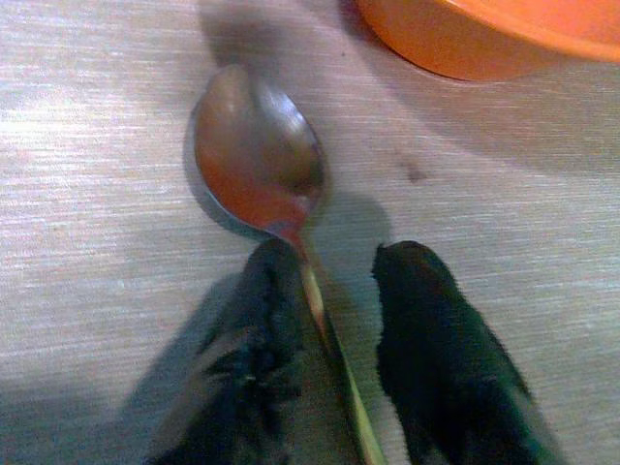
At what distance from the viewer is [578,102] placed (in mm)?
162

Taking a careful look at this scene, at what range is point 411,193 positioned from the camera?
12.7 cm

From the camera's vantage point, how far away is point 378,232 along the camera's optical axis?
11.8 cm

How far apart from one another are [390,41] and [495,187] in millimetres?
63

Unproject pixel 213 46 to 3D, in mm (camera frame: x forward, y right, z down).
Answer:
(132, -32, -61)

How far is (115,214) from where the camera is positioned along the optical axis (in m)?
0.106

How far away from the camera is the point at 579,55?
0.292 feet

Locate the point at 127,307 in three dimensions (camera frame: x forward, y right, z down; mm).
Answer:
(98, -45, 20)

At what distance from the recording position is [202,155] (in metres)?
0.114

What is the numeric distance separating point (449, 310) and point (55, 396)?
0.087m

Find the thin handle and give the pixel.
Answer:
(316,292)

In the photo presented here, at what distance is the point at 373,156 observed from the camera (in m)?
0.129

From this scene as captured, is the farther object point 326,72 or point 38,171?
point 326,72

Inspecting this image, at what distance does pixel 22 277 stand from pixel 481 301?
0.126m

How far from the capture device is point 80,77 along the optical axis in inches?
4.70

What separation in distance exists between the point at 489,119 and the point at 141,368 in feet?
0.464

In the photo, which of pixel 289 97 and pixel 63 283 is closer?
pixel 63 283

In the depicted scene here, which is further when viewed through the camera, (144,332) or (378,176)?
(378,176)
